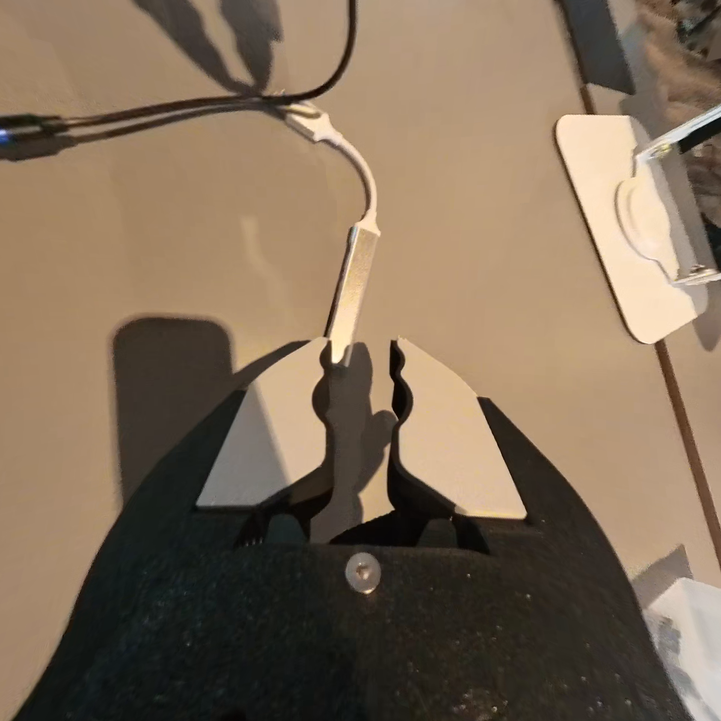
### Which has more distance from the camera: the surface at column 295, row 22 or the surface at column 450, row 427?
The surface at column 295, row 22

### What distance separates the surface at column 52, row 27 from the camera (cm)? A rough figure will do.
14 cm

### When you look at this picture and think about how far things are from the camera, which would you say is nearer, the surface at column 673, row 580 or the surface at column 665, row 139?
The surface at column 673, row 580

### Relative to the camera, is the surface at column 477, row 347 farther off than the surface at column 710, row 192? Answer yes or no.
No

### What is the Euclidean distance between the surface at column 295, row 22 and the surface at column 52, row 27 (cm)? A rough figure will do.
13 cm

